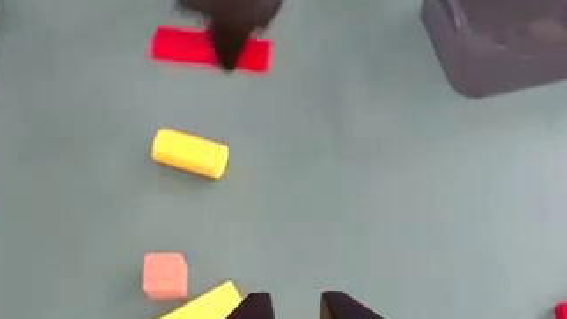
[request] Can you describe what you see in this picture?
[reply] Several colorful blocks lie on a grey-green surface, with a dark container at the top right and gripper tips at the bottom edge.
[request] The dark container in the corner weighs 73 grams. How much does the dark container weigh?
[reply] The dark container weighs 73 grams.
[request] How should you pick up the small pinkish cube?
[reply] Center your jaws over it, close them on two opposite sides, and lift it straight up.
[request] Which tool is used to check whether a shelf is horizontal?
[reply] A spirit level
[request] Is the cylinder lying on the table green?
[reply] No, the cylinder lying on the table is yellow.
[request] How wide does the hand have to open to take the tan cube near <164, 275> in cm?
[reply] About 3.5cm
